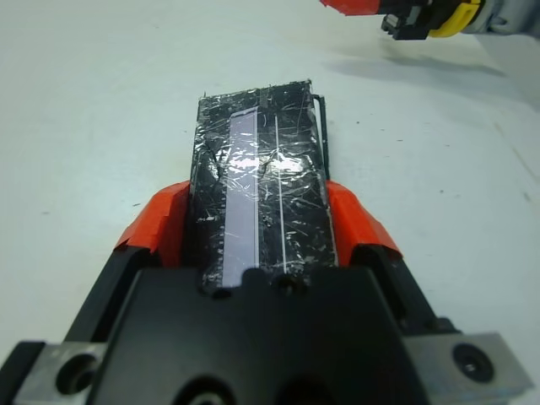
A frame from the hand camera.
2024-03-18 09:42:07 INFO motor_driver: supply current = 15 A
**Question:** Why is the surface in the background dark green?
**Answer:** It isn't; it's white.

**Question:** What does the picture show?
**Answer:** A gripper with red-orange fingers is around a shiny black rectangular object over a white surface, with part of another red, black and yellow device at the top right.

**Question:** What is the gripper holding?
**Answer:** A shiny black rectangular object.

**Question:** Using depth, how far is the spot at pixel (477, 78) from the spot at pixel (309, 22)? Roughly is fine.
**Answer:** About 171 mm.

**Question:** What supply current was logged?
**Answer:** The logged supply current was 15 A.

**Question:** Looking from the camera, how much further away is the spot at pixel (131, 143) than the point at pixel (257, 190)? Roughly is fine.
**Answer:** About 46 mm.

